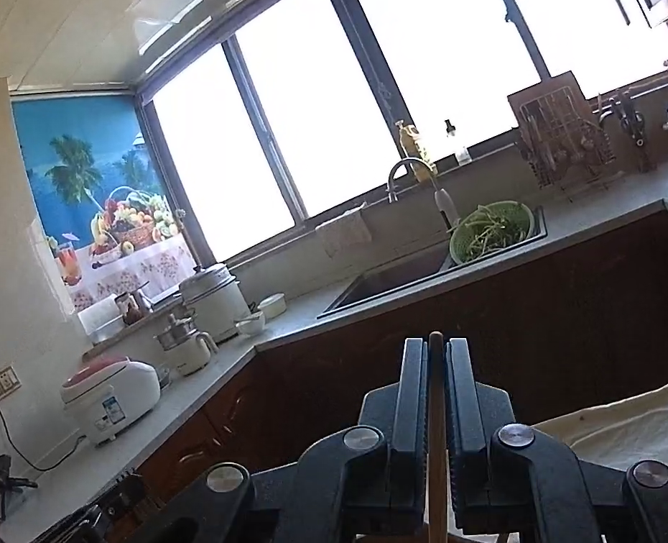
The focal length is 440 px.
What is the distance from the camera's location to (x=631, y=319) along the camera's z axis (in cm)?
105.7

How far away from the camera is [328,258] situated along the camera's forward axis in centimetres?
201.0

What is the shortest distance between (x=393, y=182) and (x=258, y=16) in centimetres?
116.1

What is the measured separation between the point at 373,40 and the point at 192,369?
1.587 meters

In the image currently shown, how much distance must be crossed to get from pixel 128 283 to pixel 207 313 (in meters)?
0.487

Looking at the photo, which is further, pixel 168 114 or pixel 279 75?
pixel 168 114

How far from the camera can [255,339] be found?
1.710 metres

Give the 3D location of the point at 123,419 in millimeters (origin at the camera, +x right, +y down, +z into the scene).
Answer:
(-698, 474, 1258)

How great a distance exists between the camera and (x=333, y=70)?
1947 mm

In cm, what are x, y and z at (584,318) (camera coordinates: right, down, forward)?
(70.4, 14.6, 111.5)

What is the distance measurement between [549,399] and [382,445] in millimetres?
1384

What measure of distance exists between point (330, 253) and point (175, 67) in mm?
1412

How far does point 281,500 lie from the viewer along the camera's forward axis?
72 mm

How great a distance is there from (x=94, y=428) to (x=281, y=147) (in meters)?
1.568

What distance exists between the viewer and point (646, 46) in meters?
1.312

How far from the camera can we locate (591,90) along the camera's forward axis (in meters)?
1.479

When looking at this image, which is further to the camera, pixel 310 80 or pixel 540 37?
pixel 310 80

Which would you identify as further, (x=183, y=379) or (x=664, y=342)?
(x=183, y=379)

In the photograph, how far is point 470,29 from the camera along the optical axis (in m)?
1.632

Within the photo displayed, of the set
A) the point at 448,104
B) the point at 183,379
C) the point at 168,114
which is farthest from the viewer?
the point at 168,114

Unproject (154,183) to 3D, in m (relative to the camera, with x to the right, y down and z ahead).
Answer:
(-1.039, -0.468, 2.334)

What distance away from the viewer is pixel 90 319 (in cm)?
167.5

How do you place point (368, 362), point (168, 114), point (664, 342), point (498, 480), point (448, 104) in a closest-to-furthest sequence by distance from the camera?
point (498, 480)
point (664, 342)
point (368, 362)
point (448, 104)
point (168, 114)
